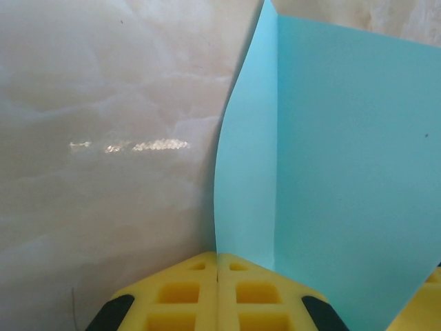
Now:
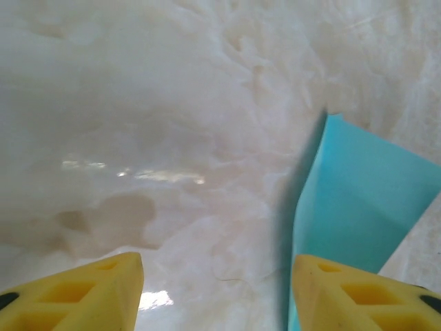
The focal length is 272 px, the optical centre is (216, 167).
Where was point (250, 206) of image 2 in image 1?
[152, 193]
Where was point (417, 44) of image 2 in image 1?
out of view
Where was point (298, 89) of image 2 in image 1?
out of view
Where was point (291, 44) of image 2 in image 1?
out of view
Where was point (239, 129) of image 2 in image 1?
[78, 29]
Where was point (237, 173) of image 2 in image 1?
[98, 131]
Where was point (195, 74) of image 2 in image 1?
out of view
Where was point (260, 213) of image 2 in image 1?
[180, 201]
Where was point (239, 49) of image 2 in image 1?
out of view
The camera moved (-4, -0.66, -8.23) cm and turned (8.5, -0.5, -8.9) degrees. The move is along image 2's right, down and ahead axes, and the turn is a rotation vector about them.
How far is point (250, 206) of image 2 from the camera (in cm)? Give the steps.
In image 1: (152, 193)
Lens distortion: small
Without the rotation = (152, 193) rotated by (-8.5, 0.5, 8.9) degrees = (147, 224)
Parallax in x = 147 - 250 = -103 px
Pixels from centre = 147 - 216 = -69 px
Depth = (focal length · move right - pixels from centre · move ahead) / parallax = (272 · (-4) - (-69) · (-8.23)) / (-103) = (-1088 - 567.87) / (-103) = -1655.87 / (-103) = 16.1 cm
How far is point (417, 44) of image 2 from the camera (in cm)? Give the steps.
In image 1: out of view, so can't triangulate
Depth ≈ 28.4 cm
